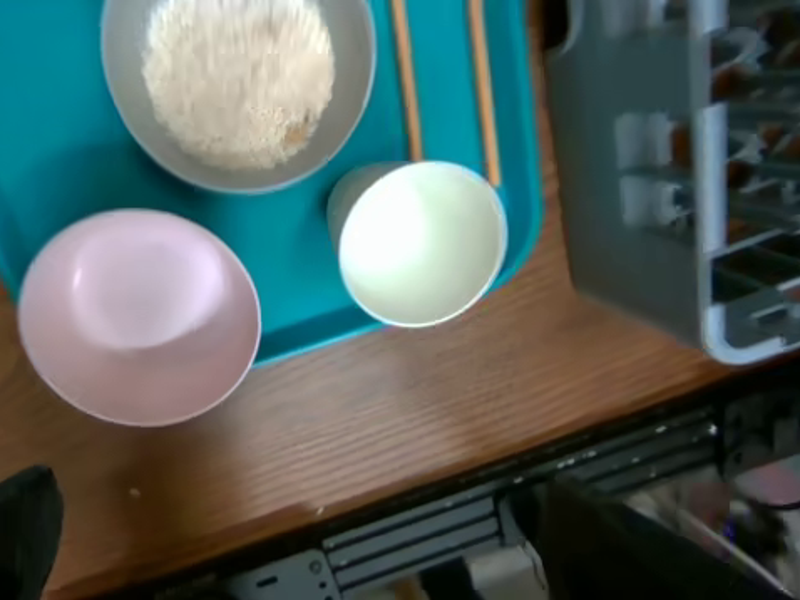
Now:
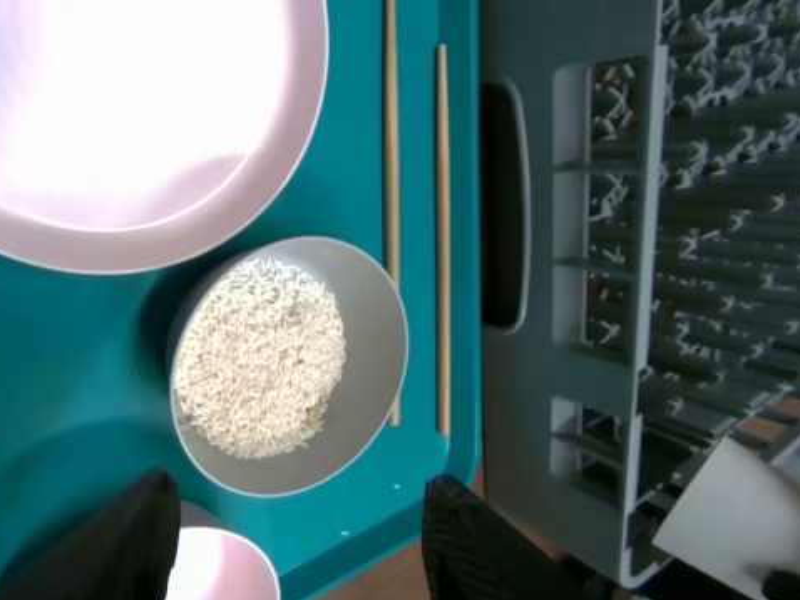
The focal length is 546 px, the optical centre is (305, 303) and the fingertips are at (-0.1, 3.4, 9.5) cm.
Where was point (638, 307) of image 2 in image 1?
out of view
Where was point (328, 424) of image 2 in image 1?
[312, 142]
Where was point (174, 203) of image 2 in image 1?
out of view
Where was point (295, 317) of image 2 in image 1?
[270, 27]
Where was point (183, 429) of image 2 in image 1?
[154, 139]
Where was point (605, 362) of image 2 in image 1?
[663, 38]
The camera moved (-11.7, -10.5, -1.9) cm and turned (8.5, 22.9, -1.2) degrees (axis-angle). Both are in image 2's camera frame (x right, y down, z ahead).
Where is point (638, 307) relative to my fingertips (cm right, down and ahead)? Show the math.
In image 1: out of view, so can't triangulate
Depth by eye ≈ 27.7 cm
Right of the camera ≈ 17.1 cm
Down from the camera ≈ 0.2 cm
From the fingertips = (right, down, depth) - fingertips = (17.1, 0.2, 27.7) - (-0.1, 3.4, 9.5) = (17.2, -3.2, 18.2) cm
Is that point where the fingertips would close? no
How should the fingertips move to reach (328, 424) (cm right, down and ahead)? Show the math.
In image 1: (312, 142)
Lens distortion: small
With the camera's turn undone = (312, 142) rotated by (-8.5, -22.9, 1.2) degrees = (89, 217)
Disparity in x = 89 - 328 = -239 px
Pixels from centre = 89 - 305 = -216 px
Depth = (focal length · move right - pixels from centre · move ahead) / disparity = (546 · (-11.7) - (-216) · (-1.9)) / (-239) = (-6388.2 - 410.4) / (-239) = -6798.6 / (-239) = 28.4 cm
Right of the camera = (x - centre x) · depth / focal length = (328 - 305) · 28.4 / 546 = 1.2 cm
Down from the camera = (y - centre y) · depth / focal length = (424 - 303) · 28.4 / 546 = 6.3 cm
From the fingertips = (right, down, depth) - fingertips = (1.2, 6.3, 28.4) - (-0.1, 3.4, 9.5) = (1.3, 2.9, 18.9) cm
Is that point where the fingertips would close? no
